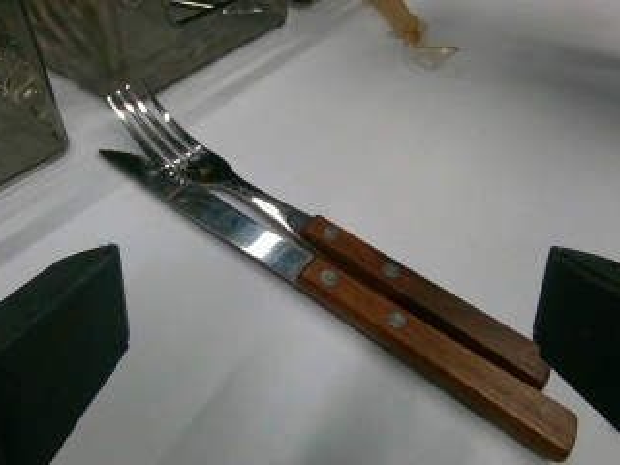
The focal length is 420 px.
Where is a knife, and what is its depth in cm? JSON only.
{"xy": [533, 419], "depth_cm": 12.7}
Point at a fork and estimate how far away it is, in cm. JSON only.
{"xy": [167, 144], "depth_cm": 19.4}
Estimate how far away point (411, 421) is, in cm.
13.3
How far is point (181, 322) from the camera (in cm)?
14.3
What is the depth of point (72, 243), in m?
0.16
